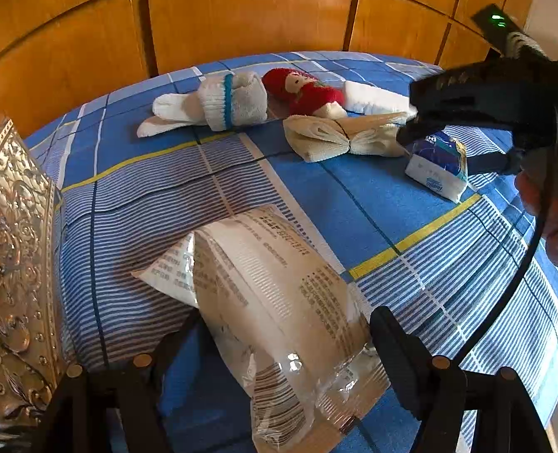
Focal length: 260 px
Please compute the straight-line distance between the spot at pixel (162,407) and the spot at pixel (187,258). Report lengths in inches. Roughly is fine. ~2 inches
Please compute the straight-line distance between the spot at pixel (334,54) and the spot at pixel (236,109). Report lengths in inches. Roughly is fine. ~13 inches
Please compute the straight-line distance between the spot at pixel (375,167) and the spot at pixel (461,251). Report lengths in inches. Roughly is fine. ~4 inches
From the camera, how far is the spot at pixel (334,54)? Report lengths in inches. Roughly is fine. ~15 inches
